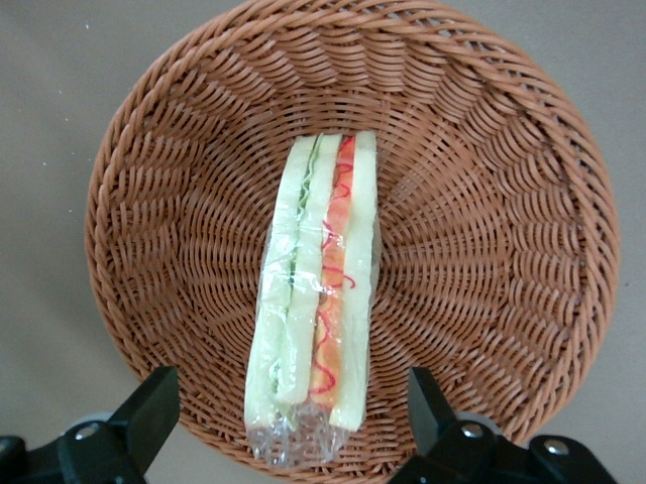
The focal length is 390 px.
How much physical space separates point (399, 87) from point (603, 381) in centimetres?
24.3

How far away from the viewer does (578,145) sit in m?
0.177

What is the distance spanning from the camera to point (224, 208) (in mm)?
251

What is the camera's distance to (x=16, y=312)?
1.053 ft

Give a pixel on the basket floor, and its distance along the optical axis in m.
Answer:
(495, 221), 0.232 m

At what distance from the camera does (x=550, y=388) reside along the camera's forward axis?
8.34 inches

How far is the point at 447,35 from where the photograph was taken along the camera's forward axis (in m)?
0.172

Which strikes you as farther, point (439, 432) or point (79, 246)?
point (79, 246)

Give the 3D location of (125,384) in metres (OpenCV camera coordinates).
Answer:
(-0.169, 0.116, 0.328)

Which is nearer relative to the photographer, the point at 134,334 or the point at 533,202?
the point at 533,202

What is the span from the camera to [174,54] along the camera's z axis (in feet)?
0.622

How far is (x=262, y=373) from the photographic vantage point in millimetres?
159

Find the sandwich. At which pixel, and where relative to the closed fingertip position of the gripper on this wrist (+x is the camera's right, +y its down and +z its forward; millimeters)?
(314,292), offset (7, -33, 6)

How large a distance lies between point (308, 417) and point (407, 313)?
123mm

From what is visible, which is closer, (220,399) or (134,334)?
(134,334)

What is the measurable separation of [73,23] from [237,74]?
0.130 m

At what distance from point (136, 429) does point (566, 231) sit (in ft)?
0.679

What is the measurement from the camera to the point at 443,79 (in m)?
0.195

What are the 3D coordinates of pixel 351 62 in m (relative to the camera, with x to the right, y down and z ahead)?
(0.014, -0.098, 0.205)
